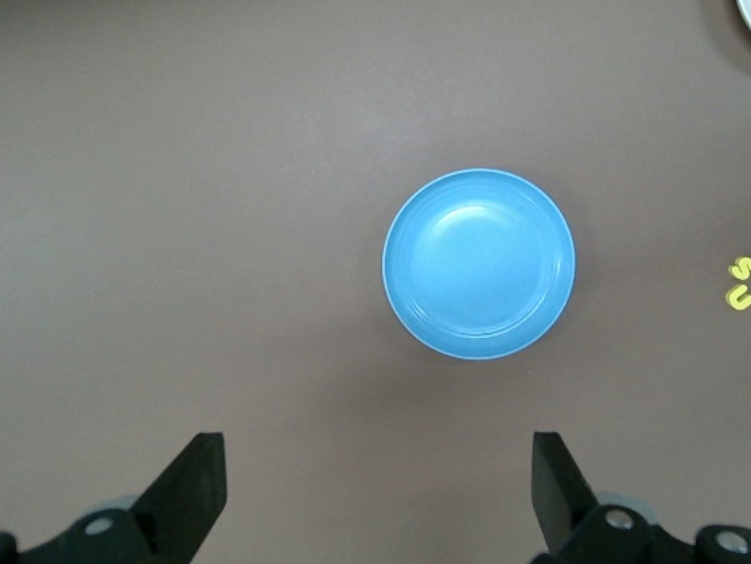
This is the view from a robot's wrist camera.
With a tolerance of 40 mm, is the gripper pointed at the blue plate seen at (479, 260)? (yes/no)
No
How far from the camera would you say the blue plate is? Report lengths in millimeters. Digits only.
550
